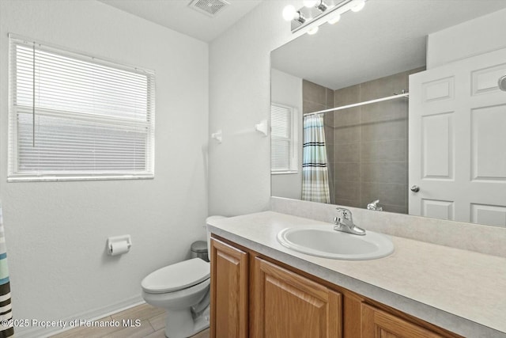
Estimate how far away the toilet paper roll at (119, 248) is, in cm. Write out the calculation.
Edge pixels: (110, 249), (130, 245)
Physical size ≈ 17.1 cm
Apparent size = √((130 − 110)² + (249 − 245)²) = 20 px
Focal length ≈ 240 px
Distance from the camera = focal length × physical size / apparent size = 240 × 17.1 / 20 = 205.2 cm
